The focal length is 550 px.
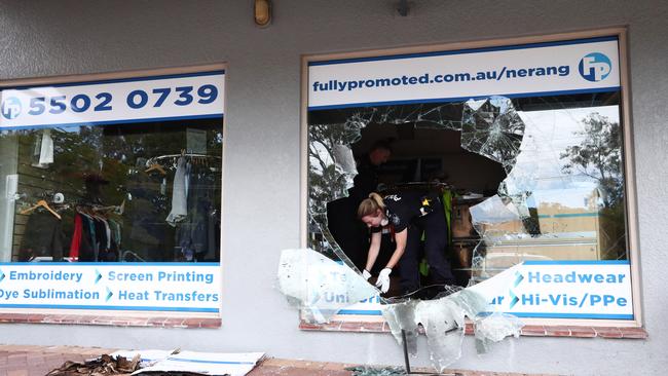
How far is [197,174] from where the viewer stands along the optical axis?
5.42m

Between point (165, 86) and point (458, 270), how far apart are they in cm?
336

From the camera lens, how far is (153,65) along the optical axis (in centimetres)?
525

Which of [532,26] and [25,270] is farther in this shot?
[25,270]

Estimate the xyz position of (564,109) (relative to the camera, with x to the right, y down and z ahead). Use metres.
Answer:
(1.93, -0.66, 4.62)

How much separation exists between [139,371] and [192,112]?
2358 millimetres

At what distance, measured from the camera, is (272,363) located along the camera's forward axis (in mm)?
4617

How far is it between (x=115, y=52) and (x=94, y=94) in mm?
495

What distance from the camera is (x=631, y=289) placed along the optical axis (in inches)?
166

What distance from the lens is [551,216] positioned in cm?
464

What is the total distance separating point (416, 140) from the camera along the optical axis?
691 centimetres

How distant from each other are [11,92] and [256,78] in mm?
2715

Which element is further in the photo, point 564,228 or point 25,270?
point 25,270

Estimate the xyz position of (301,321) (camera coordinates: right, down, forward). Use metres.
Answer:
(-0.28, 1.13, 4.70)

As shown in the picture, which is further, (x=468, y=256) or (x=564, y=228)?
(x=468, y=256)

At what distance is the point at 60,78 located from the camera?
551cm

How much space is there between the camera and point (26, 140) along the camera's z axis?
577cm

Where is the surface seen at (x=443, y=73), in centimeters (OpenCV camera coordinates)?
(94, -99, 475)

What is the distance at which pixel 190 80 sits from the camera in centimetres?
526

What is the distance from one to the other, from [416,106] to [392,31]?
2.22 ft

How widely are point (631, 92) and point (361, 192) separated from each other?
8.12ft
